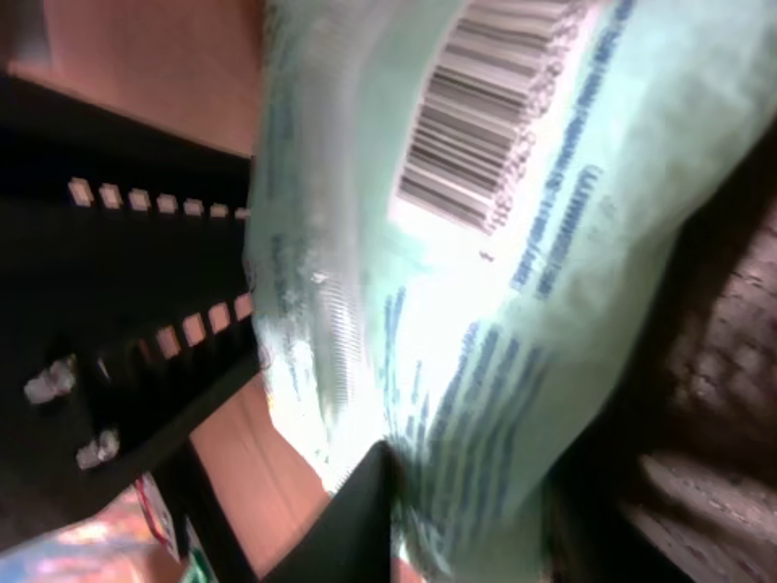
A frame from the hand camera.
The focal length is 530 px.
Am I supposed to move up or down in my camera frame to point at the pale green packet?
Answer: up
